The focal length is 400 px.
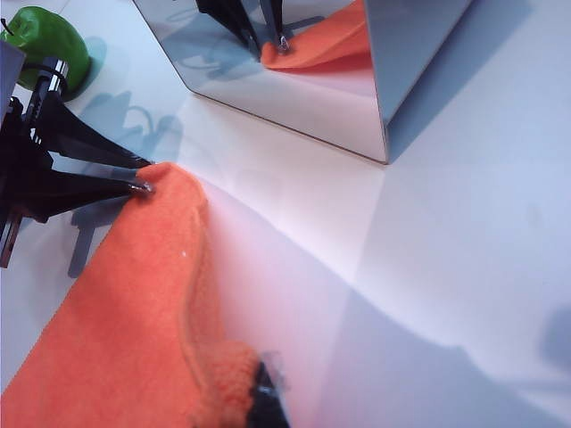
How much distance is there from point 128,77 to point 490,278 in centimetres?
36.4

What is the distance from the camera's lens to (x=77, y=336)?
293 mm

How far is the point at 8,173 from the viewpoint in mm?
276

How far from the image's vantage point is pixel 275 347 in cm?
24.0

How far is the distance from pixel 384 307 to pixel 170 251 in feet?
0.508

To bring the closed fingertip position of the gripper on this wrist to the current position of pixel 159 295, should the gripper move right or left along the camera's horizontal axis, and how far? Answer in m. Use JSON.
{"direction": "left", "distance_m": 0.081}

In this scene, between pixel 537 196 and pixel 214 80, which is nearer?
pixel 537 196

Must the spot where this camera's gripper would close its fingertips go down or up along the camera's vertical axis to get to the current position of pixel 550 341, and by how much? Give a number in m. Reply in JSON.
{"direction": "down", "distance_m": 0.022}

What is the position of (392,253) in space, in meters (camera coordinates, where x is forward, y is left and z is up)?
(0.231, -0.058, -0.023)

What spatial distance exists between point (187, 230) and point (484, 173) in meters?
0.195

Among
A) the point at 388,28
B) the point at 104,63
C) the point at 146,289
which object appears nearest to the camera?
the point at 388,28

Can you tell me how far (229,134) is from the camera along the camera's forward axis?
0.316 metres

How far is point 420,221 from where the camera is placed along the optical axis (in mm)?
230

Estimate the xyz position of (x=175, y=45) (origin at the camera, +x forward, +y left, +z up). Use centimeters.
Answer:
(29.0, 8.2, 12.0)

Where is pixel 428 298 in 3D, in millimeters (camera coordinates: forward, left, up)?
(215, -73, -45)

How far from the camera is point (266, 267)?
26.1cm

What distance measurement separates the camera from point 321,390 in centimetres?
22.1

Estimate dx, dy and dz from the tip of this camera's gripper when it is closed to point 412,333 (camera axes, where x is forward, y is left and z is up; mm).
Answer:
(116, -72, -26)

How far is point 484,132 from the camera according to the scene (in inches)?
9.17

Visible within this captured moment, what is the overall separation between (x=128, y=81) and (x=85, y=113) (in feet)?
0.190

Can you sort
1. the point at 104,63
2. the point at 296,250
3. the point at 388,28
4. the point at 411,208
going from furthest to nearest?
the point at 104,63 > the point at 296,250 > the point at 411,208 > the point at 388,28

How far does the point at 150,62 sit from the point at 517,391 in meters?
0.390

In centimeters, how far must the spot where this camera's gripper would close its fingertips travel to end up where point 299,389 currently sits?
14.4

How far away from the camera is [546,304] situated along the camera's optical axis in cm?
19.2

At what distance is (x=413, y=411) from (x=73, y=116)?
0.303m

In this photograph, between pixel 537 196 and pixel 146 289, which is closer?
pixel 537 196

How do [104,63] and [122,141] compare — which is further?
[104,63]
